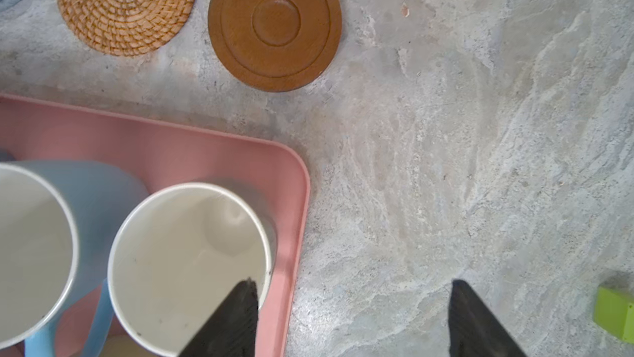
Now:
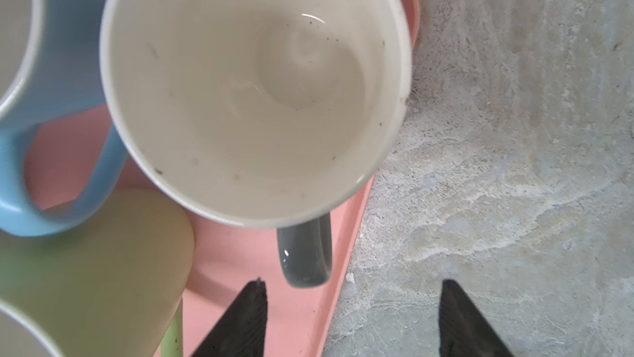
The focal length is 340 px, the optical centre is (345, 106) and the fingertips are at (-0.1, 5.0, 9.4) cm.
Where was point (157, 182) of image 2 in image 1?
[139, 341]
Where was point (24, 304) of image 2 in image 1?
out of view
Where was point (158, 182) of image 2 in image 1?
[139, 340]
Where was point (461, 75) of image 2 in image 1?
[347, 211]
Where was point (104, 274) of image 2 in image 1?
out of view
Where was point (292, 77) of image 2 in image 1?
[229, 234]
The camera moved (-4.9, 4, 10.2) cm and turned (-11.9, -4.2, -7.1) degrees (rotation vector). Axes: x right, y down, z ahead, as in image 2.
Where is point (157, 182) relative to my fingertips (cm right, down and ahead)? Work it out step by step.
In image 1: (139, 341)
Lens distortion: small, but non-square pixels can throw off triangulation
Estimated depth: about 9.0 cm
Right of the camera = (x - centre x) * depth / focal length = (157 - 345) * 9.0 / 340 = -5.0 cm
Down from the camera = (y - centre y) * depth / focal length = (182 - 106) * 9.0 / 340 = 2.0 cm
Offset = (right, down, depth) - fingertips = (-5.0, 2.0, 9.0) - (-0.1, 5.0, 9.4) = (-4.9, -3.0, -0.4) cm
Would closing now pinch that exact spot? no
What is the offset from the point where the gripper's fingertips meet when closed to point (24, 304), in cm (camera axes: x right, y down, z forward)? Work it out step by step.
In image 1: out of view, so can't triangulate
Estimated depth: about 10.0 cm
Right of the camera: about -9.4 cm
Down from the camera: about 5.4 cm
Offset = (right, down, depth) - fingertips = (-9.4, 5.4, 10.0) - (-0.1, 5.0, 9.4) = (-9.3, 0.4, 0.6) cm
Would closing now pinch that exact spot? no
